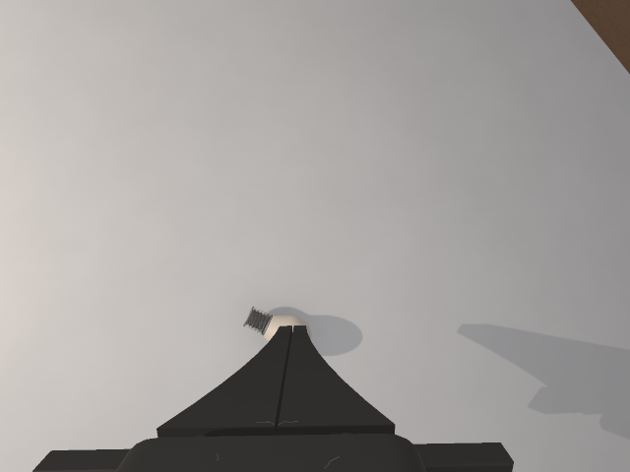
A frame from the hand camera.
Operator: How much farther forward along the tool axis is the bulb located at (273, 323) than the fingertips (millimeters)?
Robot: I'd say 39 mm.
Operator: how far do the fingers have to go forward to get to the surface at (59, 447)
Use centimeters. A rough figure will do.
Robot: Something like 1 cm.
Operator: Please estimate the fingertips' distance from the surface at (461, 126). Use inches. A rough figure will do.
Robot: The gap is 9 in.
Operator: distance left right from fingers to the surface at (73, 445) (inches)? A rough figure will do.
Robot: Roughly 5 in to the left.
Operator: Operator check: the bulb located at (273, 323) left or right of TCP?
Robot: Left, no doubt.
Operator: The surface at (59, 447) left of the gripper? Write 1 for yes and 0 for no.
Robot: 1
